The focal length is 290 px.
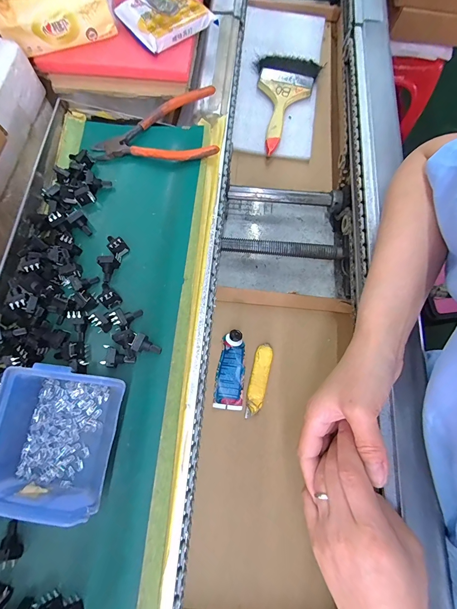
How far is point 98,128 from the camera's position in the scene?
1.192 feet

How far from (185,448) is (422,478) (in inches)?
8.16

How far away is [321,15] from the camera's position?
58.5 cm

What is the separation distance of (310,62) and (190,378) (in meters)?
0.60

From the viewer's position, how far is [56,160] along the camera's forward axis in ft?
1.13

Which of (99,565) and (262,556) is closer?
(99,565)

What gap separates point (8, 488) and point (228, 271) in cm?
33.1

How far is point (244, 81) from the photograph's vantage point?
1.722 feet

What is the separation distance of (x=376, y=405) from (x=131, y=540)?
228 millimetres

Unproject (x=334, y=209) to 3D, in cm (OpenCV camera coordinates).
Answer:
(15.6, -14.0, 42.7)

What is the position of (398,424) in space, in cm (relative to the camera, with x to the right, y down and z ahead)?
(15.5, 11.0, 26.5)

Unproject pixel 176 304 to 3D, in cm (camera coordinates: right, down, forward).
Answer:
(-5.4, 0.0, 29.9)

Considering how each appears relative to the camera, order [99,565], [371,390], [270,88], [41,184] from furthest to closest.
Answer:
[270,88], [41,184], [99,565], [371,390]

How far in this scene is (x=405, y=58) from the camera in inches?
34.54

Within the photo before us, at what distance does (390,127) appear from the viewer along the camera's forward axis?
14.26 inches

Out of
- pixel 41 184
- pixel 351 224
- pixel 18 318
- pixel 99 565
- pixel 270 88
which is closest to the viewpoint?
pixel 99 565

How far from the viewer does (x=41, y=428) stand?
0.26m

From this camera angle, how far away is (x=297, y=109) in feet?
1.68

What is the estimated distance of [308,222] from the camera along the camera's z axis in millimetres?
456

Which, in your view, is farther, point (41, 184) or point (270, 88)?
point (270, 88)

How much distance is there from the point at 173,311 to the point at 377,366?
0.19m

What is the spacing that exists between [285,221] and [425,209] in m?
0.22

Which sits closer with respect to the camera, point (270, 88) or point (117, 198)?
point (117, 198)
